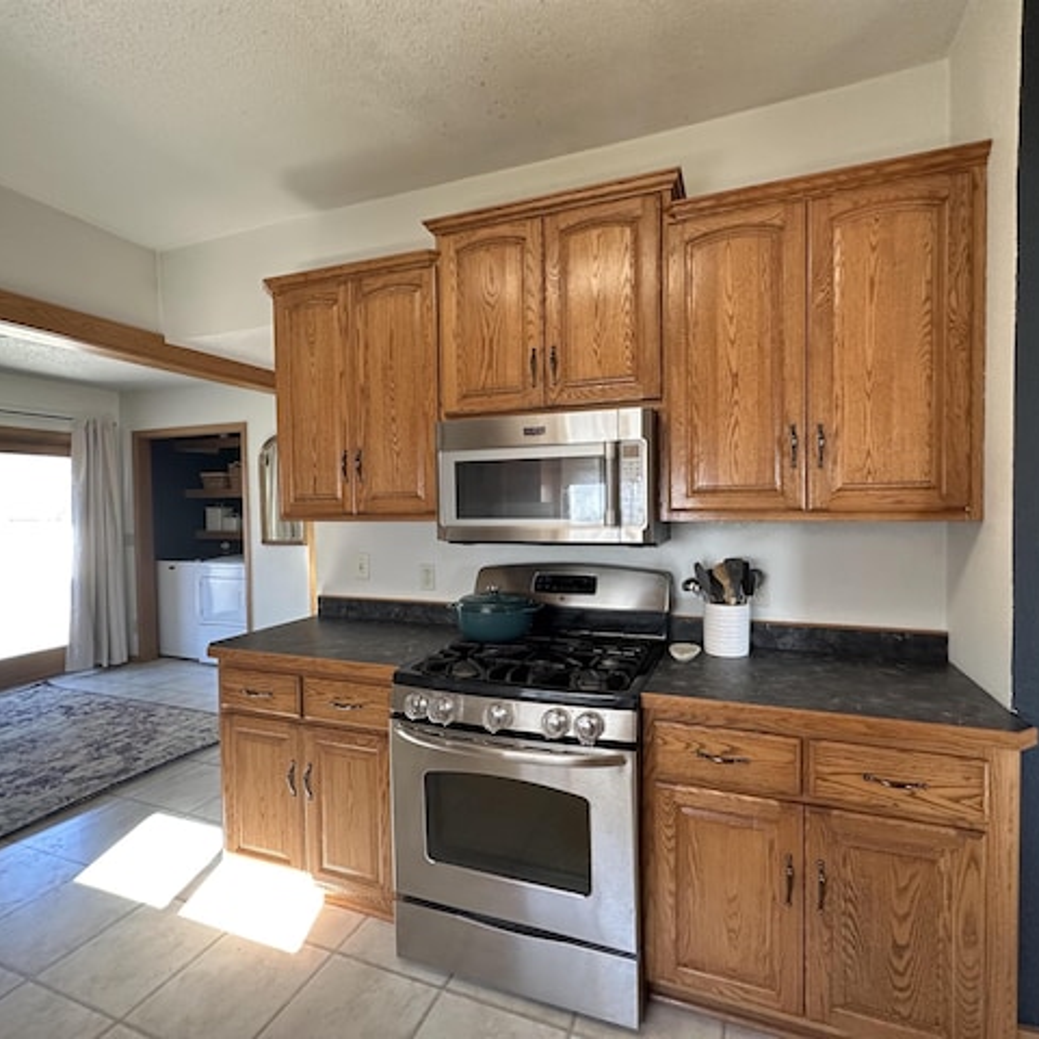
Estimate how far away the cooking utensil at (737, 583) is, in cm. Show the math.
Opposite edges: (729, 557), (742, 602)
Physical size ≈ 15.3 cm
Size in pixels = √((742 − 729)² + (602 − 557)²) = 47 px
Focal length ≈ 580 px
Depth = focal length × physical size / size in pixels = 580 × 15.3 / 47 = 188.8 cm
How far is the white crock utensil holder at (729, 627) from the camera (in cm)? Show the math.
Opposite edges: (726, 604), (726, 659)
Physical size ≈ 17.6 cm
Size in pixels = 659 − 604 = 55 px
Depth = focal length × physical size / size in pixels = 580 × 17.6 / 55 = 185.6 cm
